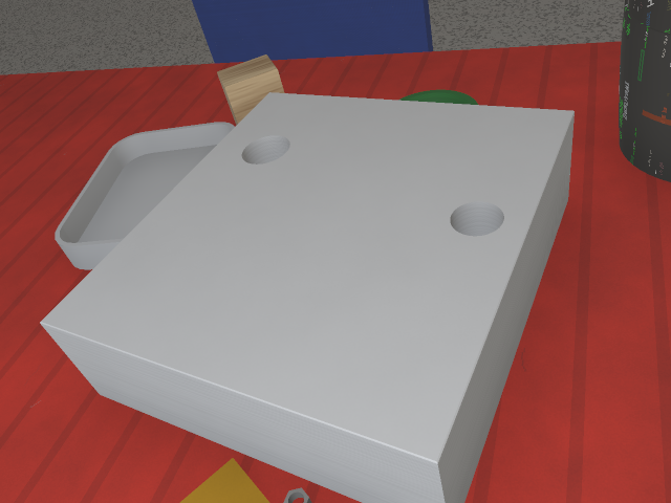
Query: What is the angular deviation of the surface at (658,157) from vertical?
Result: 6 deg.
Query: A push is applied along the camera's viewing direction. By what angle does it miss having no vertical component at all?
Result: 41 deg.
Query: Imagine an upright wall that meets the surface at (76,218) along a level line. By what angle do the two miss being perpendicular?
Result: 89 deg.
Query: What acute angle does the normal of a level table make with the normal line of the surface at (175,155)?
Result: 1 deg.
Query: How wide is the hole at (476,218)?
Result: 2.4cm.
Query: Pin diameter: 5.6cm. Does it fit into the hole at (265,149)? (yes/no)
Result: No.
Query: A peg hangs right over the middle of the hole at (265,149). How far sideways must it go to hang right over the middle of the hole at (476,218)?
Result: 13.9cm.
